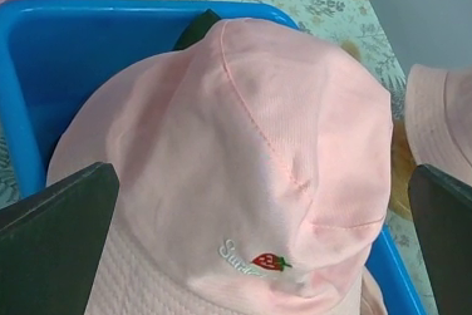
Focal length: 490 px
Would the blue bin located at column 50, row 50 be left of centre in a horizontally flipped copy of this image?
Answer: No.
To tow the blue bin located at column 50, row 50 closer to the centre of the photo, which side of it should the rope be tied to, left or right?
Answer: Right.
